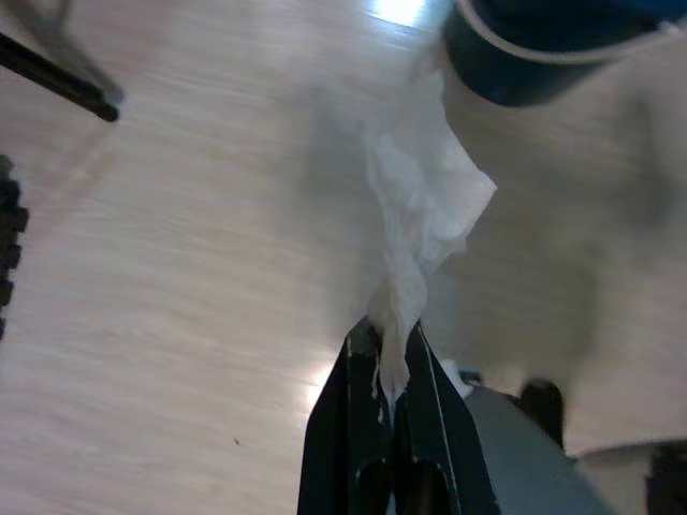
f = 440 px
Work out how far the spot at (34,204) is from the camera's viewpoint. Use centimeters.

59.0 centimetres

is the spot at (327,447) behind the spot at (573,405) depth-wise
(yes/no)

no

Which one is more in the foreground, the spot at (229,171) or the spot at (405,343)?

the spot at (405,343)

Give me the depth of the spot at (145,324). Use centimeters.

58.4 centimetres

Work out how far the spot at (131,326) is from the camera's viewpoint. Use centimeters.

58.5 centimetres

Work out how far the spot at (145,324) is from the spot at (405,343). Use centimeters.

57.9 centimetres

